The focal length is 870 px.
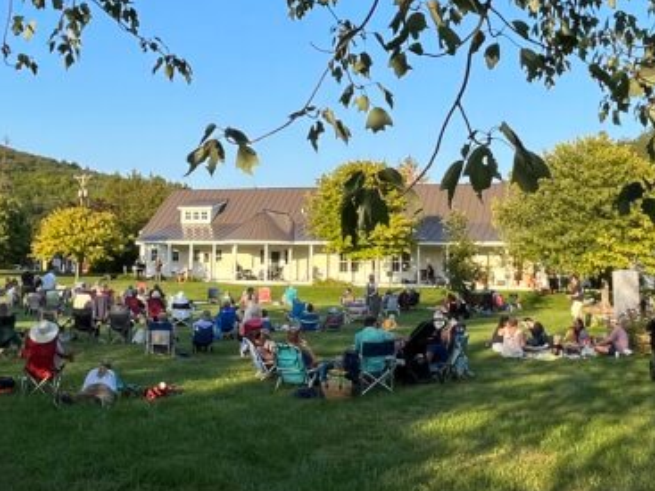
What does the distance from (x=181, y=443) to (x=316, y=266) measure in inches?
2045

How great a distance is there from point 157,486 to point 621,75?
6.24 m

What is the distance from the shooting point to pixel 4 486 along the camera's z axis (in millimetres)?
8111

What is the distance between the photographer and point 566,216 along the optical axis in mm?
38026

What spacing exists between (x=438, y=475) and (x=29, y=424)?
5143 mm

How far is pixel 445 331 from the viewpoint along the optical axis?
1653 centimetres

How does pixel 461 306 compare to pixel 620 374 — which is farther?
pixel 461 306

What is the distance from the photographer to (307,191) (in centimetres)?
6864

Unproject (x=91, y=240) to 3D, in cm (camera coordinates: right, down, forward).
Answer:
(-1663, -45, 6141)

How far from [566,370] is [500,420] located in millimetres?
5957

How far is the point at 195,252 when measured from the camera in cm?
6563

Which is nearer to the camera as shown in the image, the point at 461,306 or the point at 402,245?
the point at 461,306

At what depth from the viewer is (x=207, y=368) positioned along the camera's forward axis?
16907 millimetres

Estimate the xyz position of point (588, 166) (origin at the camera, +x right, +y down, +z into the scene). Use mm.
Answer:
(11486, -3533, 38784)

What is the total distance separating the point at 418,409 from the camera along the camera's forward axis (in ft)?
41.5

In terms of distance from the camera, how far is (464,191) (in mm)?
66102

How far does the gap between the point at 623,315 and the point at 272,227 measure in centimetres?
4100

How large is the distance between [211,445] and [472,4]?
27.1 feet

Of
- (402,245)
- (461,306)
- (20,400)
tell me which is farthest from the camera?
(402,245)

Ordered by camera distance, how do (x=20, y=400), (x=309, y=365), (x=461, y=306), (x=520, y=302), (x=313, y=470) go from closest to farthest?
1. (x=313, y=470)
2. (x=20, y=400)
3. (x=309, y=365)
4. (x=461, y=306)
5. (x=520, y=302)

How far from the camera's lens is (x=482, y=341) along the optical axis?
22745 millimetres

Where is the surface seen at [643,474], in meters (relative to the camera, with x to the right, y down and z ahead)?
(3.05, 2.18, 8.93)
